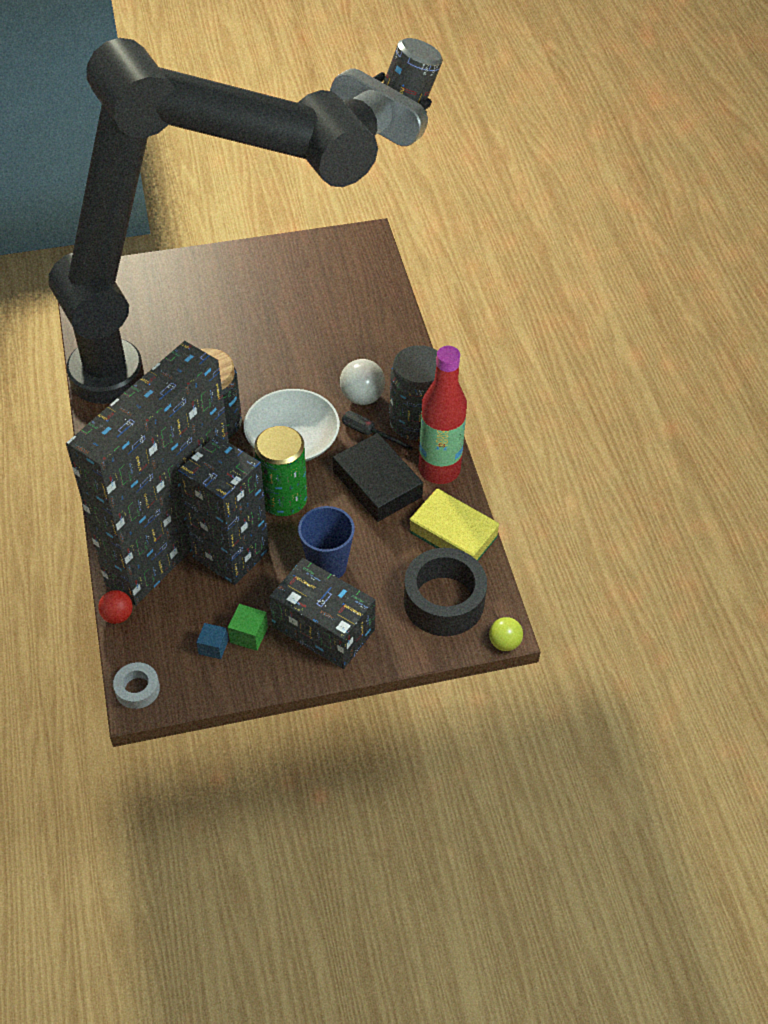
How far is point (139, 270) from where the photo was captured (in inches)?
81.69

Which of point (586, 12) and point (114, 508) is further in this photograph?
point (586, 12)

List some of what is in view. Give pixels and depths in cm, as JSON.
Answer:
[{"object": "box", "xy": [377, 477], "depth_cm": 178.5}, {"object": "bottle", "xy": [443, 421], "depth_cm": 171.7}]

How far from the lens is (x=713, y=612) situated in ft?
7.98

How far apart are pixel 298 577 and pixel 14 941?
0.86 m

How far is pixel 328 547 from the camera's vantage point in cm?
174.3

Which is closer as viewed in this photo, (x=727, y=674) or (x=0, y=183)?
(x=727, y=674)

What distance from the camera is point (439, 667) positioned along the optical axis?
1647 mm

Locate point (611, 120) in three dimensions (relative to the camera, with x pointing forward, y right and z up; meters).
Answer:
(3.325, 0.583, 1.003)

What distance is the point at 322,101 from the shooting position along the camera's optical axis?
161.9cm

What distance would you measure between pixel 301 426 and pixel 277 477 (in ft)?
0.61

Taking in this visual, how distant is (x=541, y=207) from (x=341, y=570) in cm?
168.0

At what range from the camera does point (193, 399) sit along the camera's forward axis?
155.8 centimetres

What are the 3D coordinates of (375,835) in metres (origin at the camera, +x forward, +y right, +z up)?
(2.158, -0.014, -0.538)

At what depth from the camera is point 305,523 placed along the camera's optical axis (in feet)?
5.53

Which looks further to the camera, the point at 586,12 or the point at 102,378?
the point at 586,12

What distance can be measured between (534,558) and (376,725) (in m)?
0.47

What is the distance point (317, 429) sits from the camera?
187.4 centimetres
